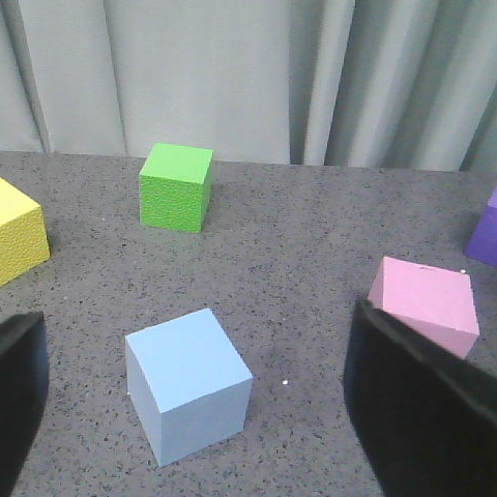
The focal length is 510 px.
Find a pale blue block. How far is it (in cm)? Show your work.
Position in the image: (189, 378)
Opposite edges: (165, 323), (214, 442)
Apparent size = √((214 - 165)² + (442 - 323)²) = 129 px
Physical size ≈ 8.2 cm
Depth = focal length · physical size / apparent size = 510 · 8.2 / 129 = 32.4 cm
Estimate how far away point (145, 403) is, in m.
0.314
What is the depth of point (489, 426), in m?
0.067
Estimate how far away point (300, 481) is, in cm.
31.6
